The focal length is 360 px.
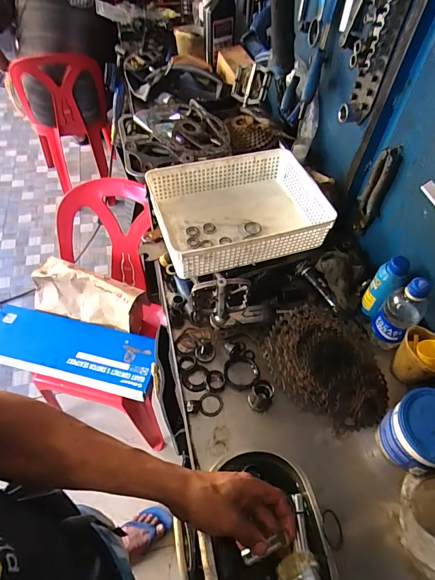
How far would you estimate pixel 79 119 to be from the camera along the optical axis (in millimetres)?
1870

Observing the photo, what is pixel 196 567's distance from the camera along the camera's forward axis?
64.8 centimetres

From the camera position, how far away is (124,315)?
1055 mm

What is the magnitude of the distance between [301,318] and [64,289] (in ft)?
2.365

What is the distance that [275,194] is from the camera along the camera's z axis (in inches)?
32.79

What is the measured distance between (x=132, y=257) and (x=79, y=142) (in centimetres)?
162.7

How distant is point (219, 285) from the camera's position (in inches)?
22.42

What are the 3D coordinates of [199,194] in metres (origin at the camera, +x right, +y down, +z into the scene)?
(-0.041, -0.218, 0.837)

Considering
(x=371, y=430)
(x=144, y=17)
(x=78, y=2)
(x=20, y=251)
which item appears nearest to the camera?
(x=371, y=430)

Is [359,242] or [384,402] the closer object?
[384,402]

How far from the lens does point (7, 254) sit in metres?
1.831

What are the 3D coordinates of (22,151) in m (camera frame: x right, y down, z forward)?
(-1.296, -0.914, 2.443)

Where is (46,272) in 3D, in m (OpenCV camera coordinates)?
(-0.490, -0.047, 1.045)

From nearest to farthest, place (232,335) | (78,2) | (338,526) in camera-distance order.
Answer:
(338,526), (232,335), (78,2)

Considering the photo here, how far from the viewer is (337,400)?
22.80 inches

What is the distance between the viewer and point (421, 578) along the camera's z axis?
45.3 cm

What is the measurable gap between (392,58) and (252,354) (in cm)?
53.9

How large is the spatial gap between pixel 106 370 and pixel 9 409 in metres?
0.636

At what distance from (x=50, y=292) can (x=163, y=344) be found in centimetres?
41.8

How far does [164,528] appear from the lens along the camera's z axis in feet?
3.819

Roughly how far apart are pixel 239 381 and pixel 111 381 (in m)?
0.499

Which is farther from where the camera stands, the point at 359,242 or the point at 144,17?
the point at 144,17

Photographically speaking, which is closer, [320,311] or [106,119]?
[320,311]
